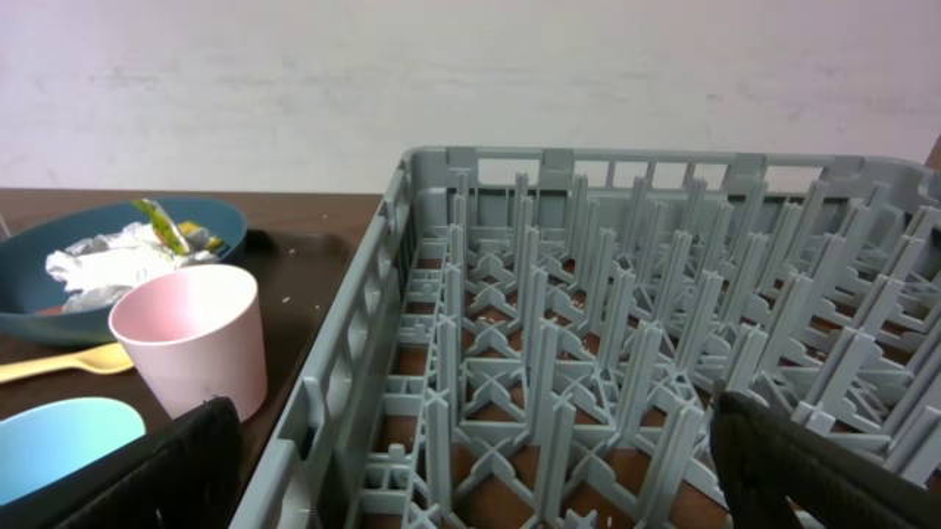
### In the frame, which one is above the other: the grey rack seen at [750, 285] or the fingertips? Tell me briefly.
In the frame, the grey rack seen at [750, 285] is above the fingertips.

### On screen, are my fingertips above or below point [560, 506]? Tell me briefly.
The fingertips appear above point [560, 506] in the shot.

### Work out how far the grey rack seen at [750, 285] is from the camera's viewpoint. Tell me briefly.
Estimated at 34.9 centimeters.

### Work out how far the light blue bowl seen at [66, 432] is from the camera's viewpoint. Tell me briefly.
Estimated at 20.6 centimeters.

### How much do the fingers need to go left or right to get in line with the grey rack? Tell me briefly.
Best guess: 20.8 centimeters right.

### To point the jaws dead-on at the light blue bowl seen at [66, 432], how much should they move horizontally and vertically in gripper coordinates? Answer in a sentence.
It's 17.4 centimeters left and 8.2 centimeters down in the gripper's frame.

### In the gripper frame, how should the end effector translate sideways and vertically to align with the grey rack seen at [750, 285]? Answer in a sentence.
To line the gripper up with the grey rack seen at [750, 285] in its own frame, it should move 20.8 centimeters right and 8.9 centimeters down.

